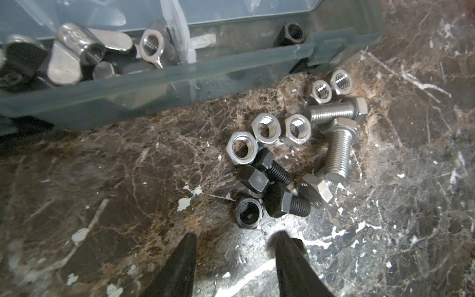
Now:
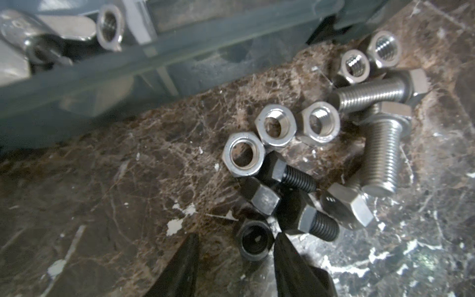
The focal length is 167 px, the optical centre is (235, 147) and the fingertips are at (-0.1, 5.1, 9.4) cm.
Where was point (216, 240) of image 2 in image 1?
[217, 216]
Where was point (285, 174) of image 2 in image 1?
[271, 165]
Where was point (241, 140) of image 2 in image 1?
[240, 137]
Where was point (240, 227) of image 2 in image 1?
[237, 205]
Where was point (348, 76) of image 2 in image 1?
[317, 98]
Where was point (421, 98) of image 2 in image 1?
[365, 117]
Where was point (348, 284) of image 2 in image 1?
[317, 255]
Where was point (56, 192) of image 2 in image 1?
[84, 170]
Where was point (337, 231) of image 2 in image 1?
[309, 208]
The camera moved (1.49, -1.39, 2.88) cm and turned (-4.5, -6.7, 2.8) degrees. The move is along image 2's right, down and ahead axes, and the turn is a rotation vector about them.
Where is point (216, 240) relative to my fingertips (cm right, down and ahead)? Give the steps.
In image 1: (217, 216)
Lens distortion: small
Corrected for the turn = (217, 216) rotated by (4.5, 6.7, -2.8) degrees = (240, 201)
Shift in y = 201 - 240 = -39 px
Pixels from centre = 201 - 147 = 54 px
Depth = (focal length * move down - pixels from centre * move ahead) / shift = (167 * (-1.39) - 54 * 2.88) / (-39) = (-232.13 - 155.52) / (-39) = -387.65 / (-39) = 9.9 cm
Right of the camera: about -1.2 cm
Down from the camera: about 5.2 cm
Offset = (right, down, depth) - fingertips = (-1.2, 5.2, 9.9) - (-0.1, 5.1, 9.4) = (-1.1, 0.1, 0.5) cm
Would closing now pinch that exact spot? yes
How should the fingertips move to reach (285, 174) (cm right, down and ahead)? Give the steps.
In image 1: (271, 165)
Lens distortion: small
Corrected for the turn = (271, 165) rotated by (4.5, 6.7, -2.8) degrees = (292, 150)
Shift in y = 150 - 174 = -24 px
Pixels from centre = 150 - 147 = 3 px
Depth = (focal length * move down - pixels from centre * move ahead) / shift = (167 * (-1.39) - 3 * 2.88) / (-24) = (-232.13 - 8.64) / (-24) = -240.77 / (-24) = 10.0 cm
Right of the camera = (x - centre x) * depth / focal length = (285 - 235) * 10.0 / 167 = 3.0 cm
Down from the camera = (y - centre y) * depth / focal length = (174 - 147) * 10.0 / 167 = 1.6 cm
Offset = (right, down, depth) - fingertips = (3.0, 1.6, 10.0) - (-0.1, 5.1, 9.4) = (3.1, -3.5, 0.6) cm
Would closing now pinch that exact spot? no
